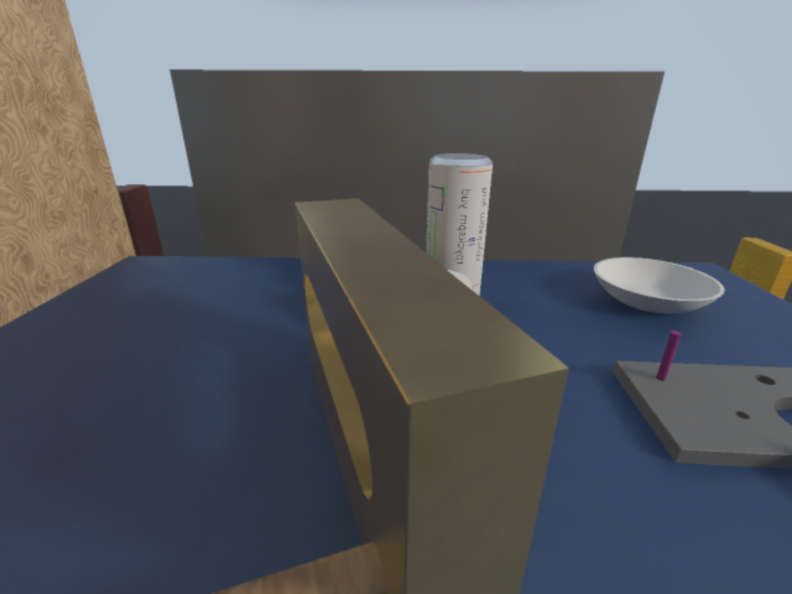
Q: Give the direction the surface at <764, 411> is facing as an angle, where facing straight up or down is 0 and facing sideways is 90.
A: 0 deg
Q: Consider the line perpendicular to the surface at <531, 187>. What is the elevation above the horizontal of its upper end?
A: 0 deg
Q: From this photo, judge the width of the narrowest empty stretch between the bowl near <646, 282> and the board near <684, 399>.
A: 7 centimetres
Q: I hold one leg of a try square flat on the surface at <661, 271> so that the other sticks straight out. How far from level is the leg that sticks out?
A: 37 deg
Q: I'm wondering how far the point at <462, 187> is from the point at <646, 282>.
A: 24 centimetres
